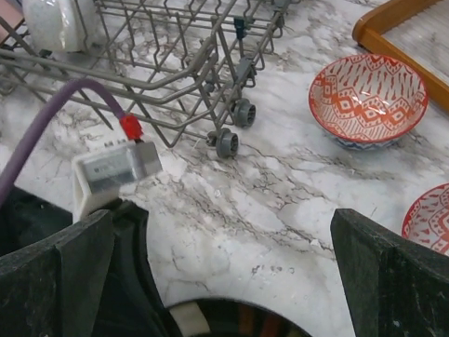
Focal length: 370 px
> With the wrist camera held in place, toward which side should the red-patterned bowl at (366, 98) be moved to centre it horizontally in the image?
left
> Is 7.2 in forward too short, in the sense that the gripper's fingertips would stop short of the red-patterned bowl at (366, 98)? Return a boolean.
true
